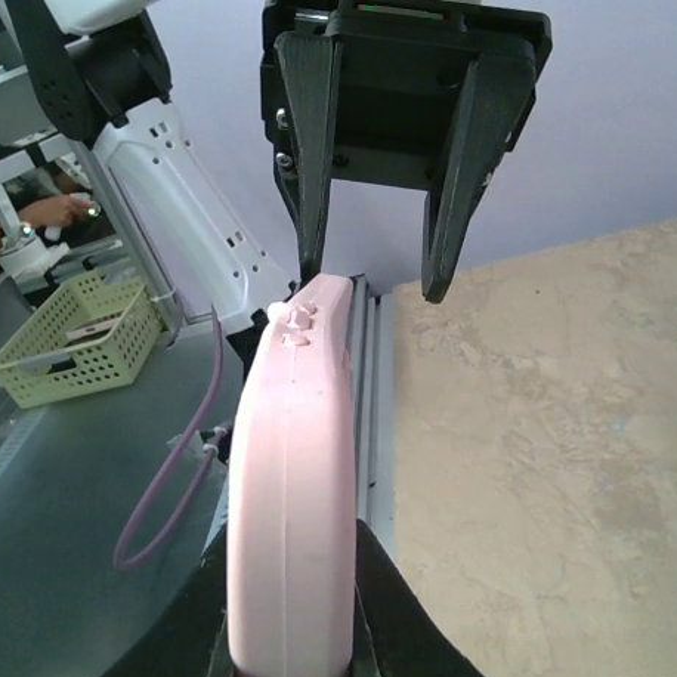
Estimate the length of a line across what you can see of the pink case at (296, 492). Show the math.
Physical size ≈ 1.4 cm
Edges: (231, 492), (355, 492)
Size in the image = 355 - 231 = 124 px
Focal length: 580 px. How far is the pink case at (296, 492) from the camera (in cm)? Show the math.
Distance from the camera = focal length * physical size / size in the image = 580 * 1.4 / 124 = 6.5 cm
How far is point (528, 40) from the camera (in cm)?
19.9
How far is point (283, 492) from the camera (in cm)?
6.1
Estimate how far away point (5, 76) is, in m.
0.785
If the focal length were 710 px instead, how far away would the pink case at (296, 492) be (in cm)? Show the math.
Distance from the camera = focal length * physical size / size in the image = 710 * 1.4 / 124 = 8.0 cm
